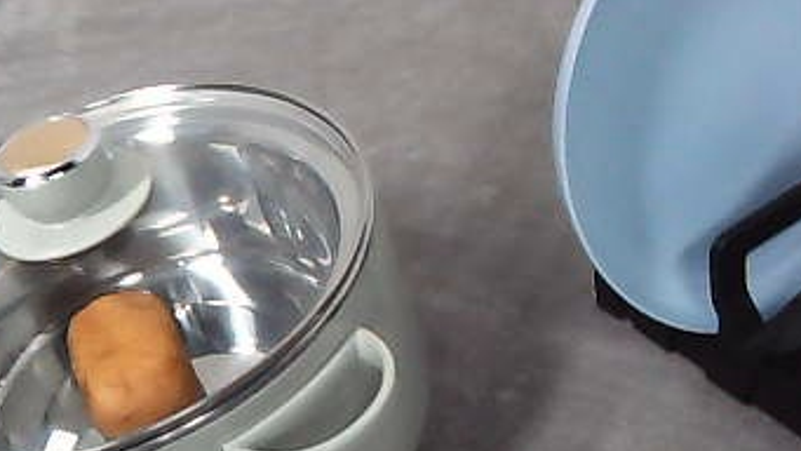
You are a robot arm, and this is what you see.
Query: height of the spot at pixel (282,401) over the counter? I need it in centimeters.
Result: 12.2 centimetres.
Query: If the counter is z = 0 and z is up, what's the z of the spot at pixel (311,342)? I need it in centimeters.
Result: 13.1 centimetres.
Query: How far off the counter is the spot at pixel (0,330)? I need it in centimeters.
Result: 7.5 centimetres.
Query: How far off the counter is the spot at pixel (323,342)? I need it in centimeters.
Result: 12.8 centimetres.
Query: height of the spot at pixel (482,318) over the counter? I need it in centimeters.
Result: 0.0 centimetres.
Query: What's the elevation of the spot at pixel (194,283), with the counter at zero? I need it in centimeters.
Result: 5.2 centimetres.
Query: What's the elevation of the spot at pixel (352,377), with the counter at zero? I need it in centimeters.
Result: 11.1 centimetres.
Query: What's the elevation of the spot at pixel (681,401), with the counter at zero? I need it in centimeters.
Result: 0.0 centimetres.
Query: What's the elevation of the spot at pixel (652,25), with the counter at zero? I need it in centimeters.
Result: 14.1 centimetres.
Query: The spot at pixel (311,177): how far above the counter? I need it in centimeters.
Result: 12.0 centimetres.
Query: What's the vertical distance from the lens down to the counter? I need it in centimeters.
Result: 39.2 centimetres.
